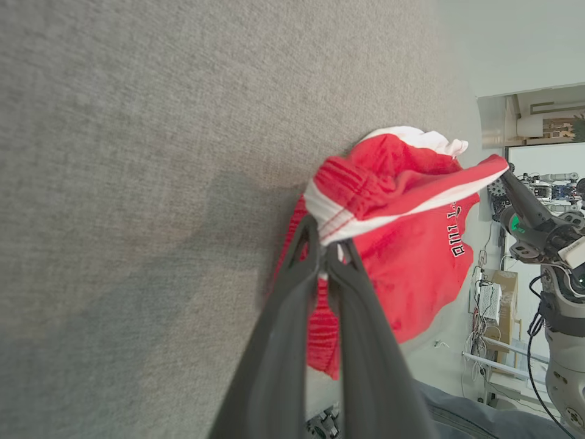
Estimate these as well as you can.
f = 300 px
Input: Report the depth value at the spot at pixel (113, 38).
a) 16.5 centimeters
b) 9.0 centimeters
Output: b
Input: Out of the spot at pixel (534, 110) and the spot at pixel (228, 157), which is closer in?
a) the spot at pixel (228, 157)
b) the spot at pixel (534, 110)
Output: a
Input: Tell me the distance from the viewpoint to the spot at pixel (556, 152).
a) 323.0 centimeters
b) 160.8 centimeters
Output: a
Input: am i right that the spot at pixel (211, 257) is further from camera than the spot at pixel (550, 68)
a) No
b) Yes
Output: a
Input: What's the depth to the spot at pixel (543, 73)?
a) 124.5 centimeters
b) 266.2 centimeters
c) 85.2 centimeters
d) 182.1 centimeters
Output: c
